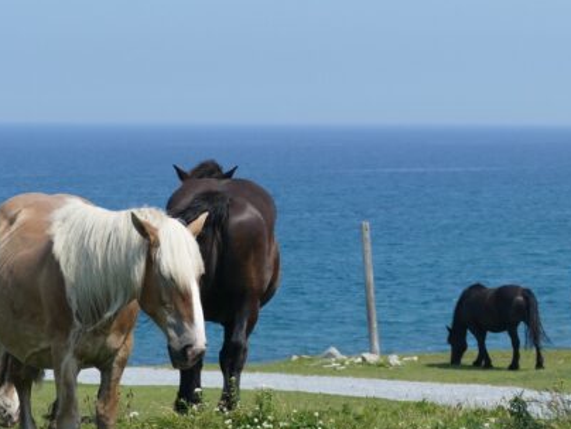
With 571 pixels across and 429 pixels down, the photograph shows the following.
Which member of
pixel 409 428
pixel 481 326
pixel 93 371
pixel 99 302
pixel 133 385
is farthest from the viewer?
pixel 481 326

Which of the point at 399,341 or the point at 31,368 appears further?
the point at 399,341

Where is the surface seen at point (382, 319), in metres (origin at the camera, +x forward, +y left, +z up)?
(58.29, -3.81, -4.12)

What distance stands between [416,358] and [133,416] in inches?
627

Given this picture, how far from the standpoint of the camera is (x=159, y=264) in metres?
10.9

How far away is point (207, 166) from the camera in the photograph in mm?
16304

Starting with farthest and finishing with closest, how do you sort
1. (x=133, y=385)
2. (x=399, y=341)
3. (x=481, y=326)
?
(x=399, y=341) > (x=481, y=326) > (x=133, y=385)

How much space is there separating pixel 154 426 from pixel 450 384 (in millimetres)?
9302

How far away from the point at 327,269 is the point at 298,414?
63.4 metres

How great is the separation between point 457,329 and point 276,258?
13142 mm

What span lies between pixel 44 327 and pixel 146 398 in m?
6.53

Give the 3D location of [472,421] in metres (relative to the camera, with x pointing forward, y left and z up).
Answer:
(13.46, -1.71, -1.89)

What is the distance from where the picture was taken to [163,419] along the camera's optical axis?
13996mm

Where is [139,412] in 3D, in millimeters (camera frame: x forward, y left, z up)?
(15482, 1517, -2056)

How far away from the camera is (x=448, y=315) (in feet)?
194

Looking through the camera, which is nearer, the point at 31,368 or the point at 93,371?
the point at 31,368

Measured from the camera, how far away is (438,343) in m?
50.1

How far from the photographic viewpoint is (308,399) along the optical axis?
1877 centimetres

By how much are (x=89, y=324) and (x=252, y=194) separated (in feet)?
15.3

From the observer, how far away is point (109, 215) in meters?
11.5

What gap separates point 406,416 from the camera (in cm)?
1473

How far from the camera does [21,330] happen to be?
1218 cm
